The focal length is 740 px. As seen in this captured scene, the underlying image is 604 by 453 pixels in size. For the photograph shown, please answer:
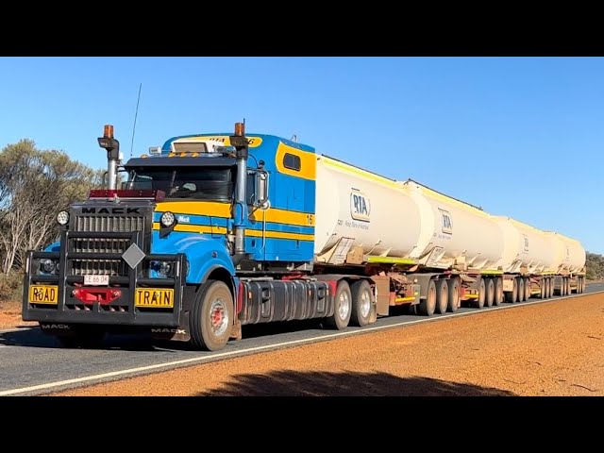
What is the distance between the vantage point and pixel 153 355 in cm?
1138

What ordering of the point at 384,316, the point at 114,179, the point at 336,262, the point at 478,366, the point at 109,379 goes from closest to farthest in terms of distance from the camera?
the point at 109,379 < the point at 478,366 < the point at 114,179 < the point at 336,262 < the point at 384,316

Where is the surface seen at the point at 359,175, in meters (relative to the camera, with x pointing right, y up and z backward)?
(1.44, 1.29, -18.50)

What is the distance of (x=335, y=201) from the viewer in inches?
650

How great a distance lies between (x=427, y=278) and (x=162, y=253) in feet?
43.6

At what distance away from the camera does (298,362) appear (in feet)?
34.4

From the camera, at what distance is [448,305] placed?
2542 centimetres

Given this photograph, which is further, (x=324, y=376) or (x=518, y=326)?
(x=518, y=326)

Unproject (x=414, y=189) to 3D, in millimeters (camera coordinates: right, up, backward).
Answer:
(3496, 1156, -22812)

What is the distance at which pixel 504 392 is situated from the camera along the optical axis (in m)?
8.31

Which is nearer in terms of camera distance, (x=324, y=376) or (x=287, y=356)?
(x=324, y=376)

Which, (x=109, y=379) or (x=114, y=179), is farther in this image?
(x=114, y=179)

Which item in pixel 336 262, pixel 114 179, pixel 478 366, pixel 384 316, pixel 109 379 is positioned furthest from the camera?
pixel 384 316

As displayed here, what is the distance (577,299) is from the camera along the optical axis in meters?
36.9

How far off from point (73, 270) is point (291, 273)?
203 inches

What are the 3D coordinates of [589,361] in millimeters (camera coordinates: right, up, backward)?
(4354, -2052, -11148)

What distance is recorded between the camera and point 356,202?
17.6 m

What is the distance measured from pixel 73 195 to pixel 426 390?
99.3 feet

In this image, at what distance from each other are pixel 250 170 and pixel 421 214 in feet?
33.6

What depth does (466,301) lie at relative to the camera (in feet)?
104

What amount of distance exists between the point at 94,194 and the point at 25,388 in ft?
15.4

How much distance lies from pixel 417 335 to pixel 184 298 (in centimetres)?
578

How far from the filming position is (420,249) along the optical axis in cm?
2244
